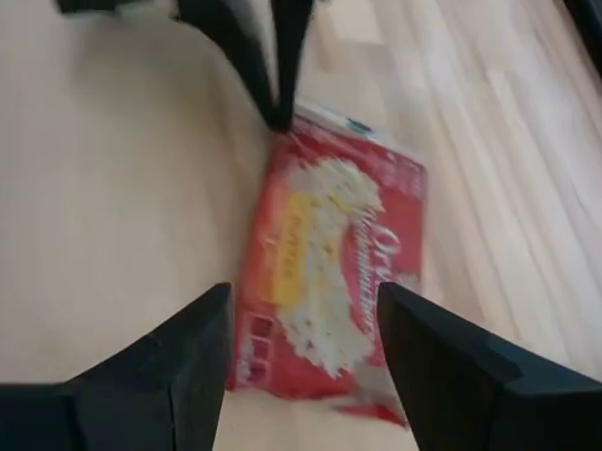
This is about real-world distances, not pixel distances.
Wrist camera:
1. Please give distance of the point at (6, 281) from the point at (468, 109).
31.6cm
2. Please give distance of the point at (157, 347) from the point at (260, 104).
17.6cm
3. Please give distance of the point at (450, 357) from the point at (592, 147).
38.4cm
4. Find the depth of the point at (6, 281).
16.0cm
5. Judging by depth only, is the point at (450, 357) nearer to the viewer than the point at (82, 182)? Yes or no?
yes
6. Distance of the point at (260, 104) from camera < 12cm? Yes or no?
no
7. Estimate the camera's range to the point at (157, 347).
6.7cm
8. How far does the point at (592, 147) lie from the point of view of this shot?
37.1cm
